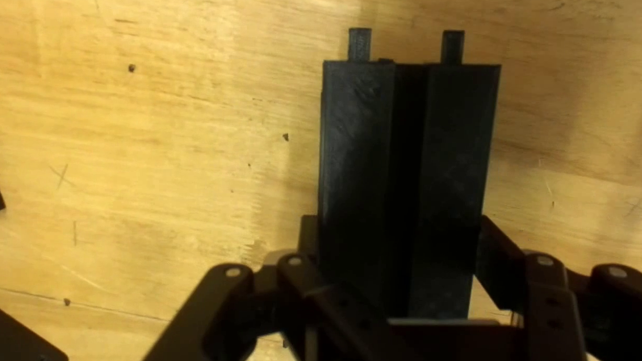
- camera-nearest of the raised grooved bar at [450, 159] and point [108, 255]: The raised grooved bar at [450, 159]
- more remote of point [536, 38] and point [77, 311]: Point [77, 311]
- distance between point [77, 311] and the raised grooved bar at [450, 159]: 27.0 centimetres
